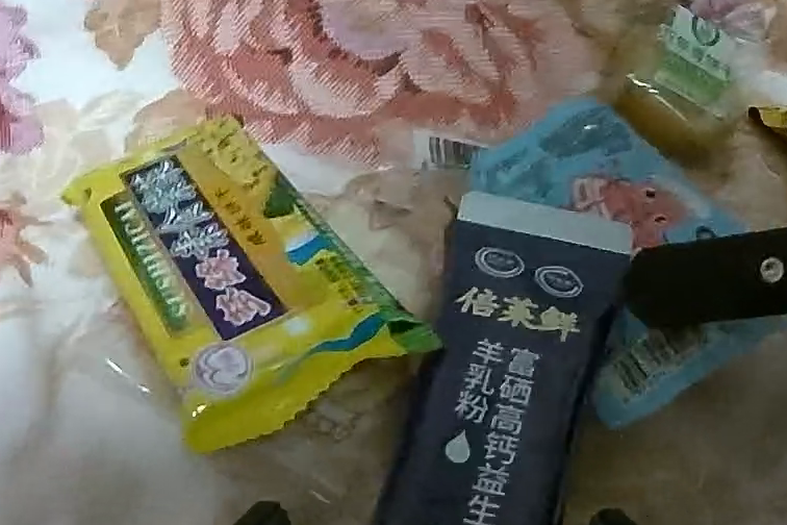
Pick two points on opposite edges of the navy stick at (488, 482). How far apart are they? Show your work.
Actual span ≈ 3.1 cm
Opposite edges: (396, 459), (561, 501)
Apparent span = √((561 − 396)² + (501 − 459)²) = 170 px
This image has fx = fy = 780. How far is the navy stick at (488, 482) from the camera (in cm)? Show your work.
Depth = focal length × actual span ÷ apparent span = 780 × 3.1 ÷ 170 = 14.2 cm
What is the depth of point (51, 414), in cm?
17.2
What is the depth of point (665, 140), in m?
0.26
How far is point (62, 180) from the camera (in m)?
0.22
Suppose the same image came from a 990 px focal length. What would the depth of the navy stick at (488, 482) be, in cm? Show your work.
Depth = focal length × actual span ÷ apparent span = 990 × 3.1 ÷ 170 = 18.1 cm
